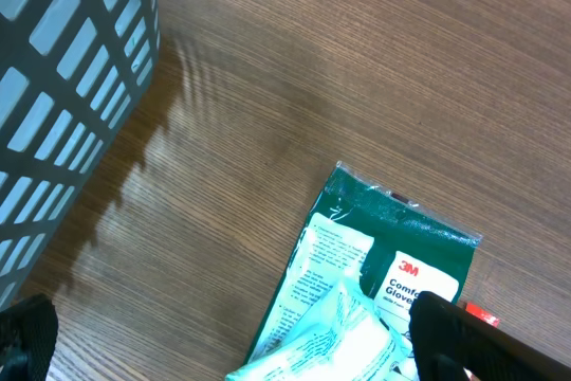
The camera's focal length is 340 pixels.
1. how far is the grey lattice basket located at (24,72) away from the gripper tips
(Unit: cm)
10.9 centimeters
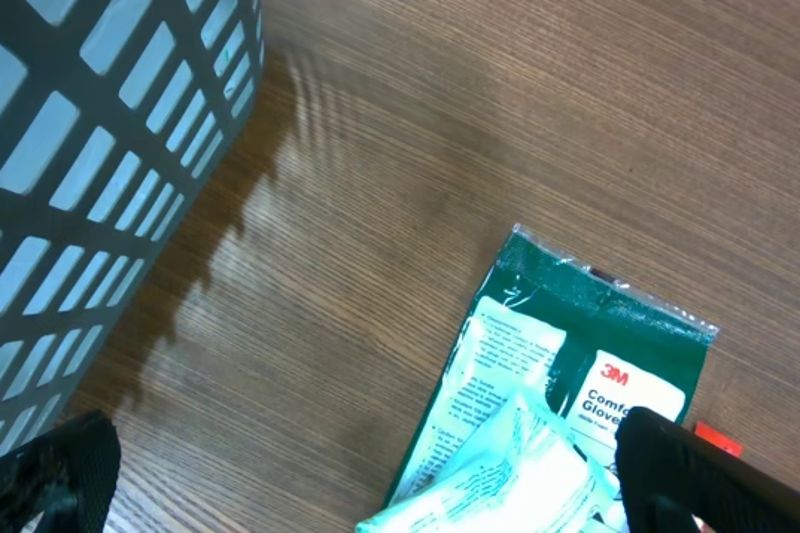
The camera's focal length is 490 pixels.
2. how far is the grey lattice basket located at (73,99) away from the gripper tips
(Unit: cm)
10.8 centimeters
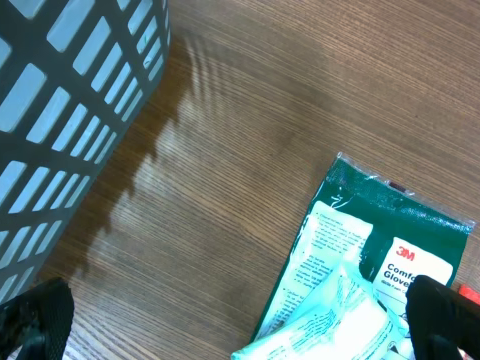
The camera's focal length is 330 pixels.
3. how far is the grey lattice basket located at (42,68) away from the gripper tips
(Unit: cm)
10.8 centimeters
